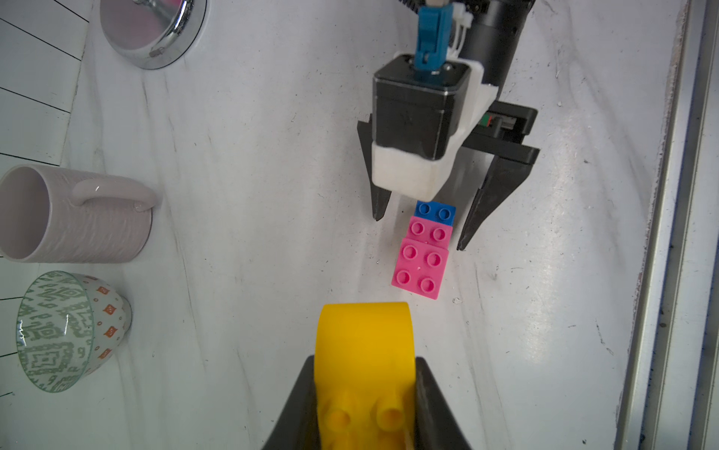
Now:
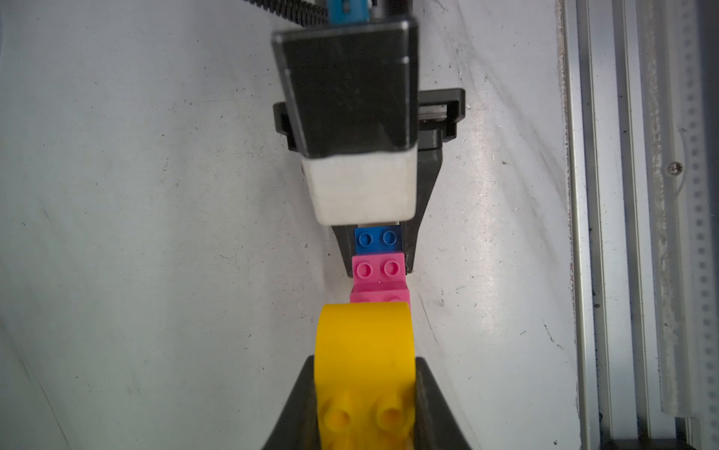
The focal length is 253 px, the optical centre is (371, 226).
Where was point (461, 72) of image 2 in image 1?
[558, 72]
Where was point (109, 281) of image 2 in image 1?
[239, 195]
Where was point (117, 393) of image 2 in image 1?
[228, 277]
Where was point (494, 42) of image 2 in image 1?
[601, 47]
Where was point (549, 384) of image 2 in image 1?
[590, 383]
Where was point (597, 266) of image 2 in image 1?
[672, 283]
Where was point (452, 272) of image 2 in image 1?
[511, 251]
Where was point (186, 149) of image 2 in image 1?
[310, 108]
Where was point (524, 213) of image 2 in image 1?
[597, 213]
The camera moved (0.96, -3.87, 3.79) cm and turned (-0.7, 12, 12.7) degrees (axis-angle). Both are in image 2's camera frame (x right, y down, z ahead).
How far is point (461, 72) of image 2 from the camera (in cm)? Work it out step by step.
Same point in image 1: (558, 72)
Lens distortion: small, but non-square pixels can throw off triangulation
Depth ≈ 20.9 cm
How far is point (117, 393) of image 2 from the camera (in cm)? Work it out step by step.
Same point in image 1: (228, 277)
Lens distortion: small, but non-square pixels can throw off triangulation
Depth ≈ 21.0 cm
